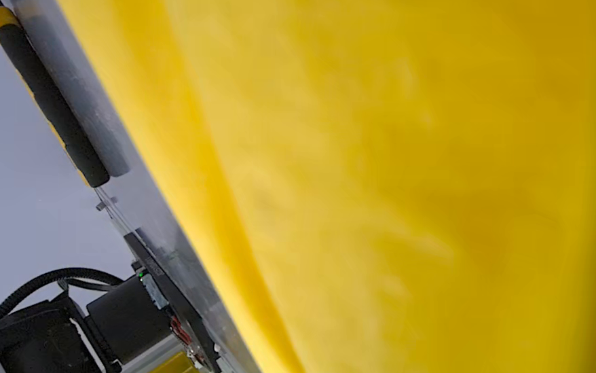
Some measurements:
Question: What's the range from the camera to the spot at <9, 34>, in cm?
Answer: I'd say 35 centimeters.

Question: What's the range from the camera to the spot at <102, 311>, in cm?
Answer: 42 centimeters or so.

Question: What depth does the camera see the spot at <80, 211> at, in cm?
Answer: Looks like 73 centimeters.

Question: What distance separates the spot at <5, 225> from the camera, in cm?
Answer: Maybe 68 centimeters.

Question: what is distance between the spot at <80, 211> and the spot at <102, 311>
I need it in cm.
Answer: That's roughly 35 centimeters.

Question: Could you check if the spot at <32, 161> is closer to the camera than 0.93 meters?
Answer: Yes

